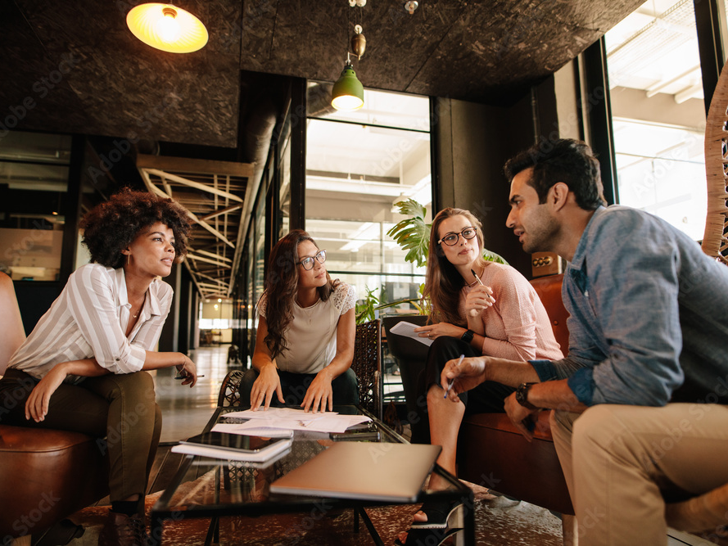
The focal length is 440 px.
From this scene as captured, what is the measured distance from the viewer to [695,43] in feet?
8.78

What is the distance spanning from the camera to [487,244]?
13.1ft

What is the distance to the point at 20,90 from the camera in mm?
3790

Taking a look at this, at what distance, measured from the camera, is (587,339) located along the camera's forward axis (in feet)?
4.24

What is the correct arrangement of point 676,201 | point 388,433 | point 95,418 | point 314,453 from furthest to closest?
point 676,201 > point 95,418 > point 388,433 > point 314,453

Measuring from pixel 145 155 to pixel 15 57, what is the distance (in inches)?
111

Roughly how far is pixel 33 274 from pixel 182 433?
2885 millimetres

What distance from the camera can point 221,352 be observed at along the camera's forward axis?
19.0 metres

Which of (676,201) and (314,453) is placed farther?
(676,201)

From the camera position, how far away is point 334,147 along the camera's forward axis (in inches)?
162

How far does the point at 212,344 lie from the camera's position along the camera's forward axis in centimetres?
2938

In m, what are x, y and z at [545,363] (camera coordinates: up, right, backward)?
(-0.26, 0.53, -1.30)

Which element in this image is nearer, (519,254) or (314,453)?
(314,453)

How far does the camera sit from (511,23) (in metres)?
3.06

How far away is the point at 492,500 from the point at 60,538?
1816 mm

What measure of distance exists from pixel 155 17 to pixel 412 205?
7.16 feet

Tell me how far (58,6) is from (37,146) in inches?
104

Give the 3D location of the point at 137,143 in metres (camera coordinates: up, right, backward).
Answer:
(1.66, -2.92, -5.58)

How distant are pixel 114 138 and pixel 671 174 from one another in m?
6.20

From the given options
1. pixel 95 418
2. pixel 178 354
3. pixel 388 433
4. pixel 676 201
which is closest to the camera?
pixel 388 433

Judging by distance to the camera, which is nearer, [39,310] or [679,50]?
[679,50]

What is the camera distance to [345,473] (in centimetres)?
80

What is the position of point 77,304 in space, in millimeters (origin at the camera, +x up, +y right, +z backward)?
(-114, -1051, -1585)
